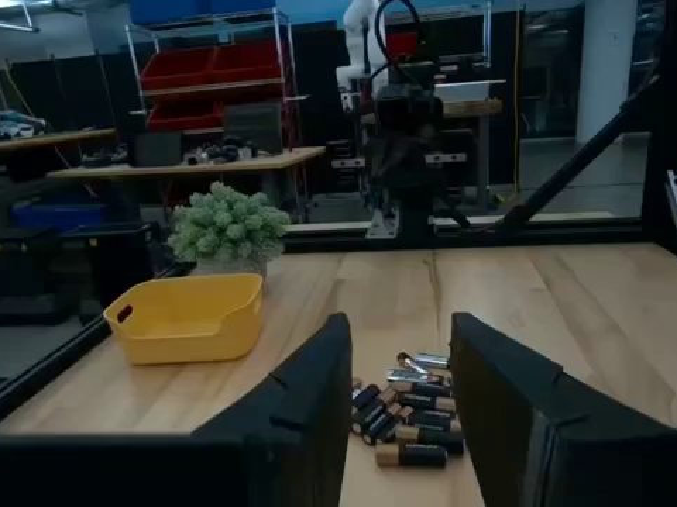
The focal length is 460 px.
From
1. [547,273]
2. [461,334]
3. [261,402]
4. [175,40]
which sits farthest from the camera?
[175,40]

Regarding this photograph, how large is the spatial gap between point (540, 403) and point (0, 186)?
3879mm

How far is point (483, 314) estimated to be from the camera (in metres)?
0.509

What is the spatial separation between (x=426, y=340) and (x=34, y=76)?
15.228 feet

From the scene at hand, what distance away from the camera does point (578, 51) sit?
362.3cm

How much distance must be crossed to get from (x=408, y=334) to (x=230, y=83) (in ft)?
11.040

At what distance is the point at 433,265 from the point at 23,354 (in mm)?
2441

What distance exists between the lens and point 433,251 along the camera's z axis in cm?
72.7

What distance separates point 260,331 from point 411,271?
24.8cm

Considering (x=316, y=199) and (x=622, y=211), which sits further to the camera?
(x=316, y=199)

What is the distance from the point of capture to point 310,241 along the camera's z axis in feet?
2.566

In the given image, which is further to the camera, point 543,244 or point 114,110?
point 114,110

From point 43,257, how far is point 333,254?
8.002ft

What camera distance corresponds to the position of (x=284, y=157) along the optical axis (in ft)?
9.438

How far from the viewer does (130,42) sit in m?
3.639

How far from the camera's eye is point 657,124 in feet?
2.036

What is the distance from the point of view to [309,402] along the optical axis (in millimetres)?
65

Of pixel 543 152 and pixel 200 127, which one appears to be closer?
pixel 200 127

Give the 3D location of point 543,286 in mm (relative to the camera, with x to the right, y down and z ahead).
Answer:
(258, 42, 566)

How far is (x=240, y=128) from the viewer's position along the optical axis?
317.3 cm

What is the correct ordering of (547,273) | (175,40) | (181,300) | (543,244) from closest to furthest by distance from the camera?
1. (181,300)
2. (547,273)
3. (543,244)
4. (175,40)

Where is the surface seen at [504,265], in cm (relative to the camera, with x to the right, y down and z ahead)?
(23.7, 1.7, 64.6)

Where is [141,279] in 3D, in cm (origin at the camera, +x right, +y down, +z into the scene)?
(-104.9, 14.0, 245.9)
